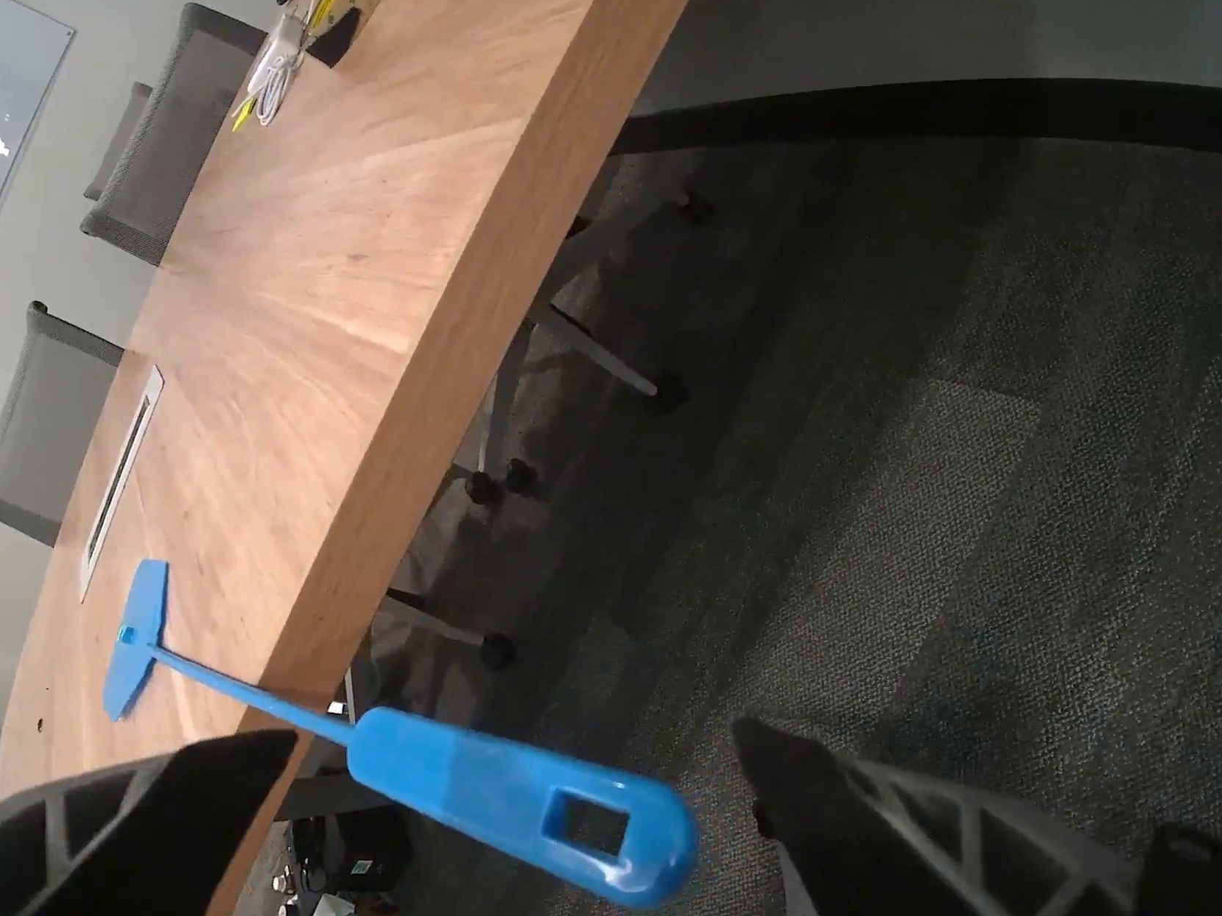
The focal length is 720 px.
### What would you say the width of the handle seen at <494, 789> is, in cm?
About 2.2 cm across.

### How far does the camera sit from the handle seen at <494, 789>, in cm?
About 14.9 cm from the camera.

